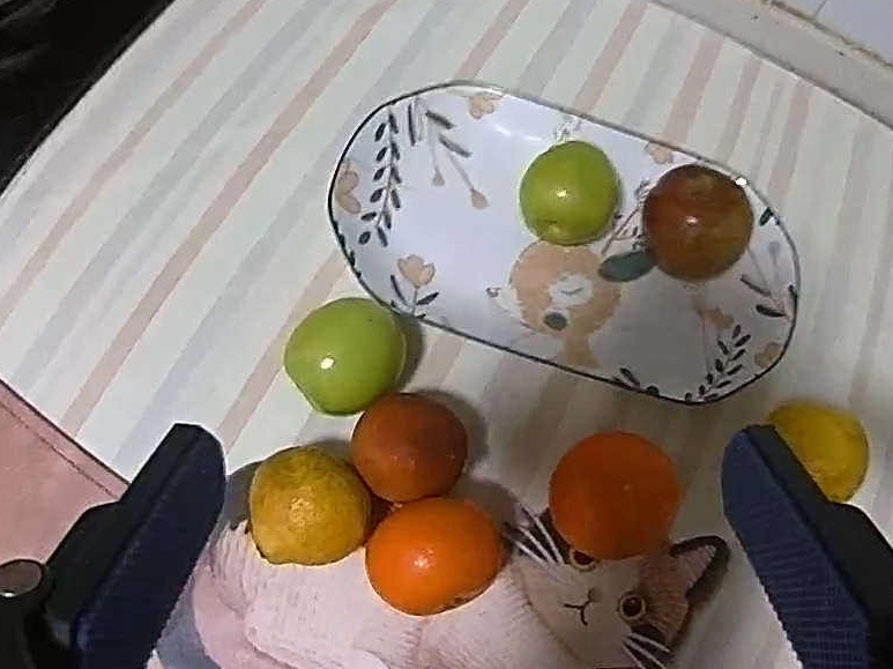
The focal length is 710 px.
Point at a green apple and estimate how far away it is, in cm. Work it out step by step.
Location: (345, 354)
Opposite edges: (298, 386), (397, 320)
Span in pixels = √((397 − 298)² + (386 − 320)²) = 119 px
Real span ≈ 5.8 cm
Depth = focal length × real span / span in pixels = 710 × 5.8 / 119 = 34.6 cm
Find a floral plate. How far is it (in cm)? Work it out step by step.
Location: (436, 238)
Opposite edges: (337, 165), (796, 314)
Span in pixels = √((796 − 337)² + (314 − 165)²) = 483 px
Real span ≈ 27.9 cm
Depth = focal length × real span / span in pixels = 710 × 27.9 / 483 = 41.0 cm
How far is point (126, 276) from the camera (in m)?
0.381
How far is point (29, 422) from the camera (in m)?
0.335
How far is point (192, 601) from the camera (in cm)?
30.6
